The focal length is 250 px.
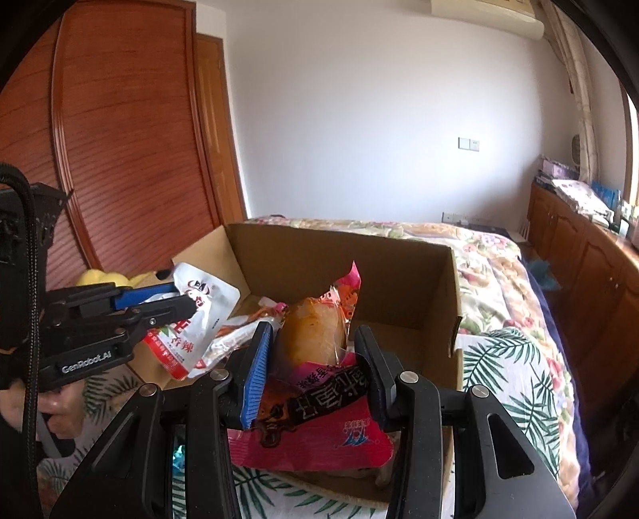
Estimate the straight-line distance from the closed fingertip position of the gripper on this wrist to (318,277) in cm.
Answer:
18.2

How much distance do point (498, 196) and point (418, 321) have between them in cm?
180.8

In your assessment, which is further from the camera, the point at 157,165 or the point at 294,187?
the point at 294,187

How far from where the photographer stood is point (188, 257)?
0.281 metres

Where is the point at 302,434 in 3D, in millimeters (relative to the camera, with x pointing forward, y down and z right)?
(86, 72, -4)

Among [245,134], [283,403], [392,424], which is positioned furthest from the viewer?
[245,134]

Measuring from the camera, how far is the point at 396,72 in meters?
1.249

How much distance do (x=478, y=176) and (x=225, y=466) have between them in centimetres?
197.9

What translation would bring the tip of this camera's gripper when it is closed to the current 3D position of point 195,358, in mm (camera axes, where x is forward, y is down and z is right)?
(36, 36, -92)

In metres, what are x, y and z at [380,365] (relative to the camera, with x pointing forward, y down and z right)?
(0.082, 0.037, 0.025)

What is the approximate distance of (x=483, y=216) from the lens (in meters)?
1.559

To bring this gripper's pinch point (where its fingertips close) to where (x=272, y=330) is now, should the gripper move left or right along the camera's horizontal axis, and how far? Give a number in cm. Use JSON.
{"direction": "left", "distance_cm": 2.1}

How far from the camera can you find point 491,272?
2.479 ft

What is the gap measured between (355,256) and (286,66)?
1.947 meters

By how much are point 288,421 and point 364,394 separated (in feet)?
0.114

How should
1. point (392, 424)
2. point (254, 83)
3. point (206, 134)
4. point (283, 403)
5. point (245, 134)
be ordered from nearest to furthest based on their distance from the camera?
1. point (392, 424)
2. point (283, 403)
3. point (206, 134)
4. point (254, 83)
5. point (245, 134)

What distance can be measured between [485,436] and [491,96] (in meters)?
1.984

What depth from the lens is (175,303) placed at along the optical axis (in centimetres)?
15.4

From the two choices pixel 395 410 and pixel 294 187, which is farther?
pixel 294 187

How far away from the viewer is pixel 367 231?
1.096 m

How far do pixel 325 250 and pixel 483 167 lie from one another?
1777 mm

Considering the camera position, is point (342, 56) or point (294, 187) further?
point (294, 187)

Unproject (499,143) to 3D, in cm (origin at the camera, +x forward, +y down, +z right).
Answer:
(122.2, -86.1, 133.5)

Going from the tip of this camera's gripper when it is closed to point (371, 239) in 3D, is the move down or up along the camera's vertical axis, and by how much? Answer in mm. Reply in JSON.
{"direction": "up", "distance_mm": 63}

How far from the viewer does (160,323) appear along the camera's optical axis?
140mm

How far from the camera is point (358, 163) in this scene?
173.6 centimetres

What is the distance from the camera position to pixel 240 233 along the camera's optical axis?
1.084 ft
